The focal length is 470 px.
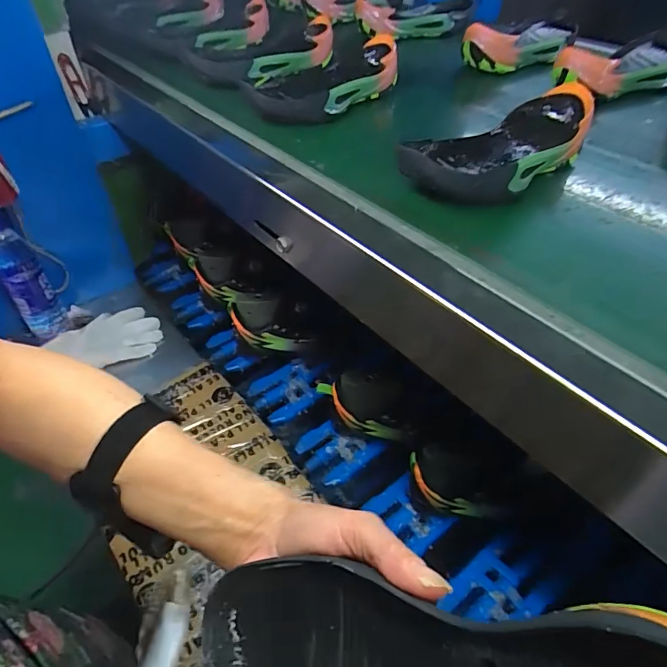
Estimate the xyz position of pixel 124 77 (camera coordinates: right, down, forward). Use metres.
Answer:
(-0.293, -0.358, 0.658)

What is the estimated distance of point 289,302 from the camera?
2.473ft

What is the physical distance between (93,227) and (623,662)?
974 mm

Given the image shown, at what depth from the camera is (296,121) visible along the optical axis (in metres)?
0.560

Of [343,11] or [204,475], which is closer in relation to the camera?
[204,475]

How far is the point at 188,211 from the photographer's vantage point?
93.8 centimetres

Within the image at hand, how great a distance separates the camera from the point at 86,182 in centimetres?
83.2

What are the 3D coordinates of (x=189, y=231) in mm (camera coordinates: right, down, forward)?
(-293, -208, 959)

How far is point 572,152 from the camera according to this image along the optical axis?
1.542ft

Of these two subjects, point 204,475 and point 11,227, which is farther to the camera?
point 11,227

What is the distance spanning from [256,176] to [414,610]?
1.307 feet

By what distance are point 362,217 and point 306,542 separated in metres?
0.265

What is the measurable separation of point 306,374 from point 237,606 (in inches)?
21.86

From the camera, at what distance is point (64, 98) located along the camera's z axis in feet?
2.414

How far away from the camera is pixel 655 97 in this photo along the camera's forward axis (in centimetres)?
62.5

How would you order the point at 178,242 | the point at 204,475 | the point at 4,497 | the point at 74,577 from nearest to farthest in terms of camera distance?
the point at 204,475 < the point at 4,497 < the point at 74,577 < the point at 178,242

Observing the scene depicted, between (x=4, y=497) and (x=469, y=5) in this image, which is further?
(x=469, y=5)

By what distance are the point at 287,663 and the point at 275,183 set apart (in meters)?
0.377

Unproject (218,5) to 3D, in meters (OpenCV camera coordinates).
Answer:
(-0.210, -0.600, 0.858)

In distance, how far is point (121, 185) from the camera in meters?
0.893

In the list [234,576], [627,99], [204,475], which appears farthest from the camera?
[627,99]

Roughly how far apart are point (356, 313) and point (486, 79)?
477 millimetres

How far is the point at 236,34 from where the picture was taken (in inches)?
29.61
